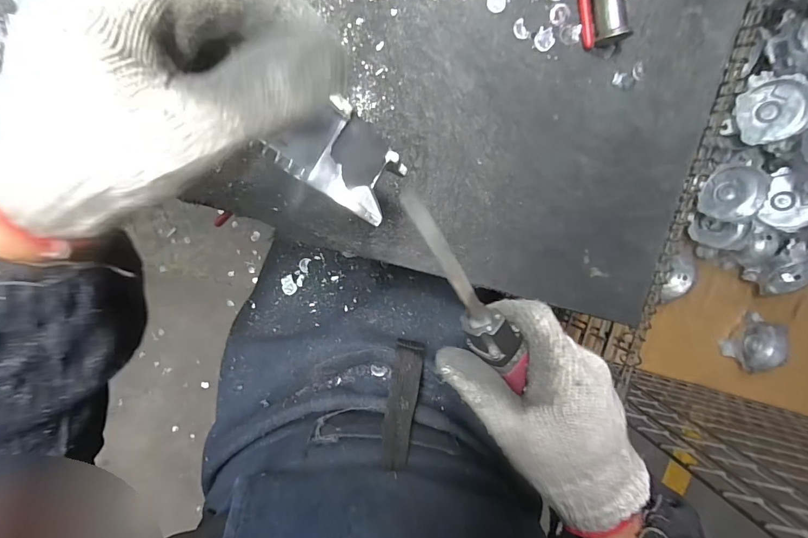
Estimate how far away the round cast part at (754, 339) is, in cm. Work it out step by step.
Opposite edges: (735, 327), (784, 363)
True span ≈ 15.0 cm
Span in the image = √((784 − 735)² + (363 − 327)²) = 61 px
Focal length ≈ 400 px
Depth = focal length × true span / span in the image = 400 × 15.0 / 61 = 98.4 cm
